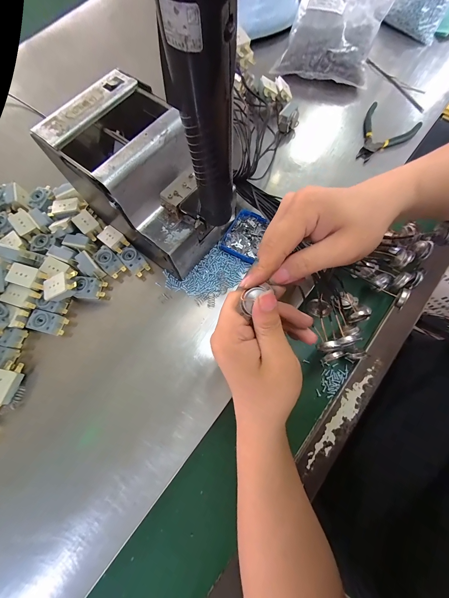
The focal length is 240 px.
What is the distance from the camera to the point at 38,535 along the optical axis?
25.8cm

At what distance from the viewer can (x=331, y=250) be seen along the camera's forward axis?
0.18m

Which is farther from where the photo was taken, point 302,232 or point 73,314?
point 73,314

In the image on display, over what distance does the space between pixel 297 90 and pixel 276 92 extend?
0.295ft

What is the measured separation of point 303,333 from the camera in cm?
20.1

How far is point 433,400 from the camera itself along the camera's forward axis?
25.1 centimetres

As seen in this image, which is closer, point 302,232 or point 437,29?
point 302,232

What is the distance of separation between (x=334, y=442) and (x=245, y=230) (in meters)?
0.30

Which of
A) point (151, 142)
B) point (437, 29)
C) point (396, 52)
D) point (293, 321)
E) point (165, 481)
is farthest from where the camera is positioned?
point (396, 52)

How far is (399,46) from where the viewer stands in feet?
1.73

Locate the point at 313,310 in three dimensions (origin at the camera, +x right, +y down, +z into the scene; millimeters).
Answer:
(110, 15, 295)

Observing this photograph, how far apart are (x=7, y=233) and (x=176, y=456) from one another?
1.306ft

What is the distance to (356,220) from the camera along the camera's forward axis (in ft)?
0.58

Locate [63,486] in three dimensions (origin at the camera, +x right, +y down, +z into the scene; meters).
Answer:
(-0.188, 0.219, 0.278)

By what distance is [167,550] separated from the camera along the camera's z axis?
0.905 feet

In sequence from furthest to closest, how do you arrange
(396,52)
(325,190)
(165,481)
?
(396,52) > (165,481) > (325,190)

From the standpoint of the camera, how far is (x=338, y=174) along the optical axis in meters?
0.40

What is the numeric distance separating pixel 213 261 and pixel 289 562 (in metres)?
0.32

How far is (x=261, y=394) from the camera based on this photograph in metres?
0.19

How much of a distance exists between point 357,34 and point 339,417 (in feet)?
2.08

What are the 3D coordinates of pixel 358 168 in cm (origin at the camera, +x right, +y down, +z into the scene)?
(22.4, -21.9, 39.7)

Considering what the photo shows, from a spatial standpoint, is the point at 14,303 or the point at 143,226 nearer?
the point at 143,226

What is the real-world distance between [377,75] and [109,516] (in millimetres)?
793
